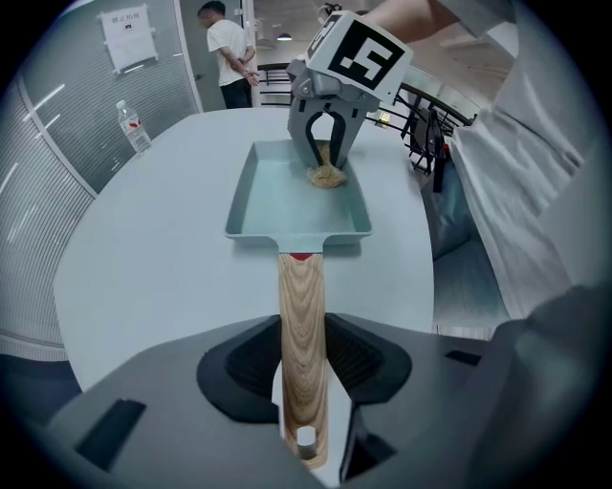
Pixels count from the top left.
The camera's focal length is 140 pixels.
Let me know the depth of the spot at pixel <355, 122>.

0.149 metres

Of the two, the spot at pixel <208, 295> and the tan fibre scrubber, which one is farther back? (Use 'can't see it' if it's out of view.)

the tan fibre scrubber

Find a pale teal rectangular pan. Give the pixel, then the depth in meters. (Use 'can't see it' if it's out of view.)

<288, 191>, 0.213 metres

